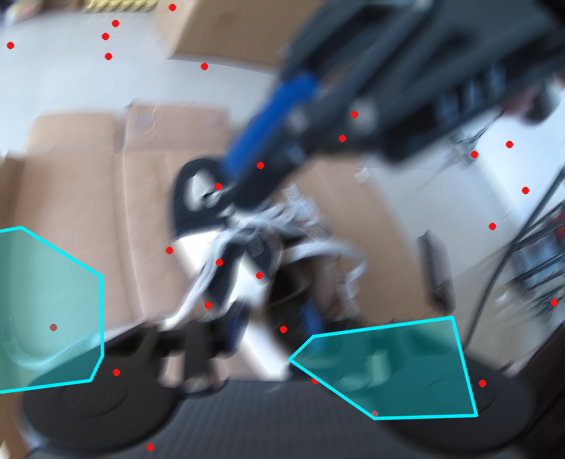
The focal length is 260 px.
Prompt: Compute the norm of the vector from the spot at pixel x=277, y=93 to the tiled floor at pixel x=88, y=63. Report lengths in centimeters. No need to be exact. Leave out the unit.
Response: 51

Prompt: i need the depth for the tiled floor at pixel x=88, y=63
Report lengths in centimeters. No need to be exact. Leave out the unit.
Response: 31

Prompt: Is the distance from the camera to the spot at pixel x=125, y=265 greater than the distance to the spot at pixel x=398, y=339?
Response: Yes

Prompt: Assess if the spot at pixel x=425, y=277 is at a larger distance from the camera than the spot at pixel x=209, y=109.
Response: Yes

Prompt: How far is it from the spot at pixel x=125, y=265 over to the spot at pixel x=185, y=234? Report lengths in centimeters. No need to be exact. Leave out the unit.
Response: 7

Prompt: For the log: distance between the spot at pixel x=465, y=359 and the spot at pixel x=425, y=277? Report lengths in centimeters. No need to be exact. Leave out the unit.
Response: 43

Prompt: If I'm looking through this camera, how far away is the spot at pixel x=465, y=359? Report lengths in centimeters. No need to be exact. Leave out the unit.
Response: 6

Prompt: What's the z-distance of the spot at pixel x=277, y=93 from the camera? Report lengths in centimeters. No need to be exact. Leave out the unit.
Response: 9

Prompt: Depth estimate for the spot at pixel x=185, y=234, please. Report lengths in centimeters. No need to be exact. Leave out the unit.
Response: 20

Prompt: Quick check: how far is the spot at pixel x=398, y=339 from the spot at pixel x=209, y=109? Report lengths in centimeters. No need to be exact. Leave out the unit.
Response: 35

